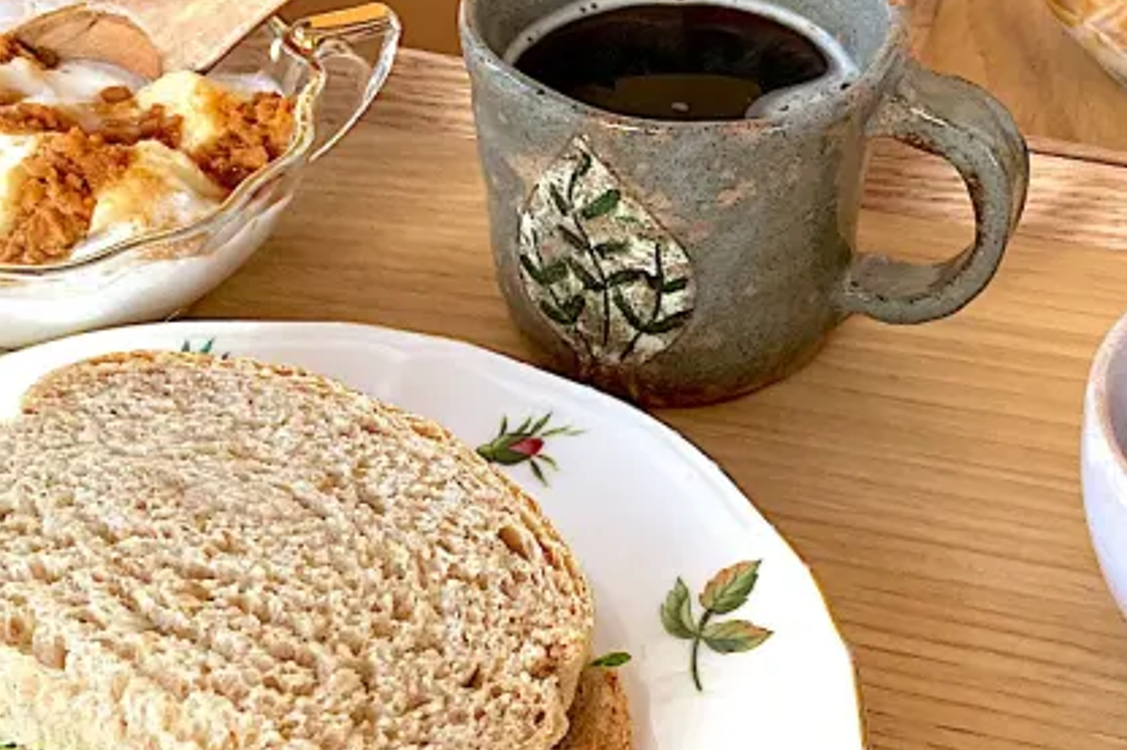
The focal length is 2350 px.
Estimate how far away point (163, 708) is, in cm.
35.6
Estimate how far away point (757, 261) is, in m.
0.41
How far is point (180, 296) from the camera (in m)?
0.44
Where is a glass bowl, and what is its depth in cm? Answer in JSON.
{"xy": [93, 277], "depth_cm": 41.9}
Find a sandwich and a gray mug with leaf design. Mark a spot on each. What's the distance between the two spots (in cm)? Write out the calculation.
Sandwich: pixel (218, 680), depth ~ 36.2 cm
Gray mug with leaf design: pixel (713, 193), depth ~ 39.8 cm
Difference across the image ~ 11.0 cm
Depth difference = 39.8 - 36.2 = 3.6 cm
Distance = sqrt(difference across the image**2 + depth difference**2) = sqrt(11.0**2 + 3.6**2) = 11.6 cm
